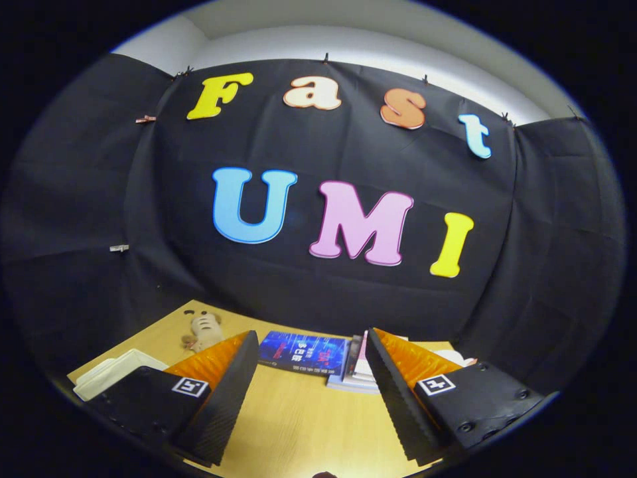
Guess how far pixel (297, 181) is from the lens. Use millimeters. 805mm from the camera.
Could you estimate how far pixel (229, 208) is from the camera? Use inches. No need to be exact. I'd say 33in.
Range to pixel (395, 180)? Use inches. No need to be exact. 31in.
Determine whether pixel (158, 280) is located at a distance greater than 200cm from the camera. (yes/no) no
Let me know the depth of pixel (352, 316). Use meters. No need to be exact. The camera is 0.85m from pixel (352, 316).
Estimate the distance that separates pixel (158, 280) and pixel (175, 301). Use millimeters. Close to 161mm.
